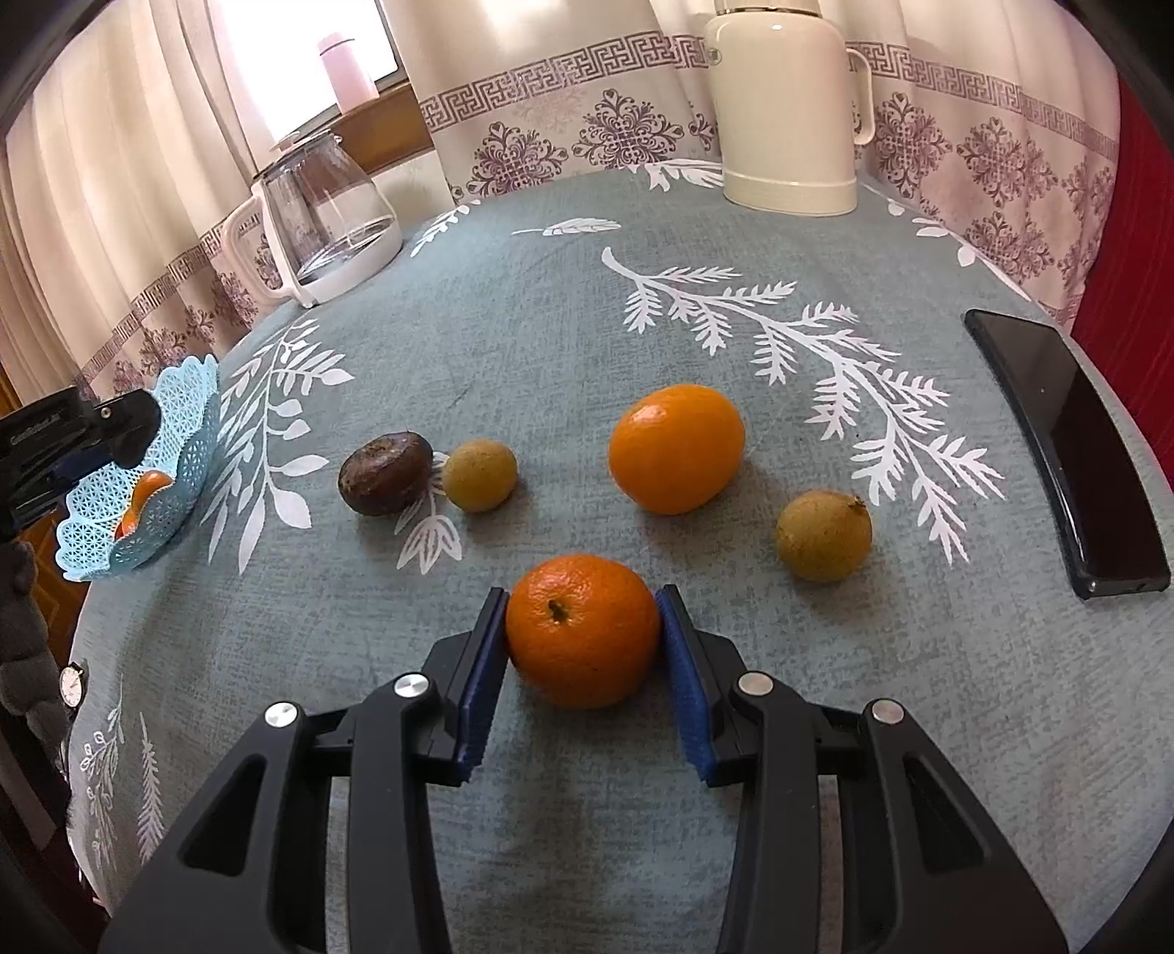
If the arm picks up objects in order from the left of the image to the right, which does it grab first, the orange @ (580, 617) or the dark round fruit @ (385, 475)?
the dark round fruit
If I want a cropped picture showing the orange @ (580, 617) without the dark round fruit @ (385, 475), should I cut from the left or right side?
left
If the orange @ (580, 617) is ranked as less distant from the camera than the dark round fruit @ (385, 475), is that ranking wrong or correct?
correct
